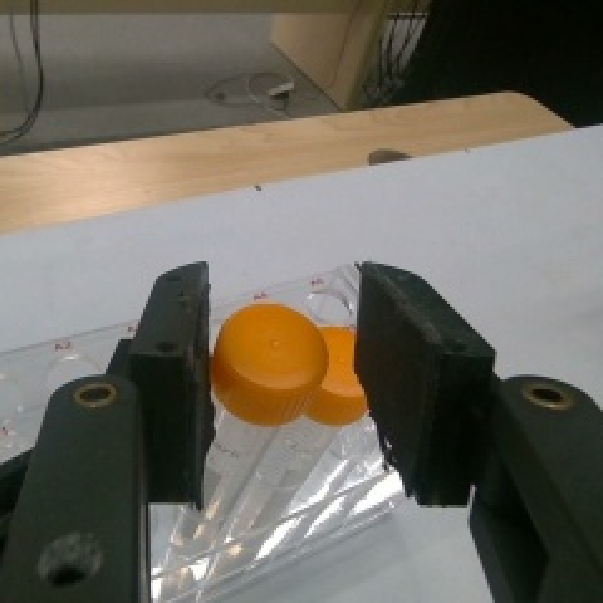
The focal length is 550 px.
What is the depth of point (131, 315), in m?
0.278
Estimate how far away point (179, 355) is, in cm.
7.7
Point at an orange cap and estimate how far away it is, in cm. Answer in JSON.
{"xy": [337, 408], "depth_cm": 10.2}
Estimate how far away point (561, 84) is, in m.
1.098
